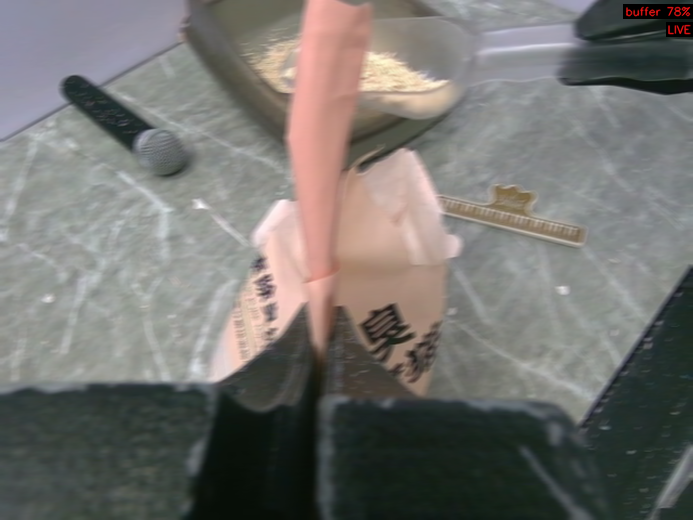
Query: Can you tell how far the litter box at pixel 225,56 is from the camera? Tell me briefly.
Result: Its depth is about 18.6in.
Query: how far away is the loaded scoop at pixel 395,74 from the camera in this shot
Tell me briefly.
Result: Depth: 9.7in.
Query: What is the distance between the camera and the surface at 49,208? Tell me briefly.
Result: Its depth is about 19.2in.
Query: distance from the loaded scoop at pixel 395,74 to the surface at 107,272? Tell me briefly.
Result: About 14.0in.
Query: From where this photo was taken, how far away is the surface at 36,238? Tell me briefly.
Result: It's 18.3in away.
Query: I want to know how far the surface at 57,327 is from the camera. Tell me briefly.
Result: The camera is 16.0in from the surface at 57,327.
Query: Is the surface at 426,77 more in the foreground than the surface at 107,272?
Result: Yes.
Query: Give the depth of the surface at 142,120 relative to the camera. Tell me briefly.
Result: Around 19.9in.
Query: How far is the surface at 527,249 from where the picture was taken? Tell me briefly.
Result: About 16.4in from the camera.
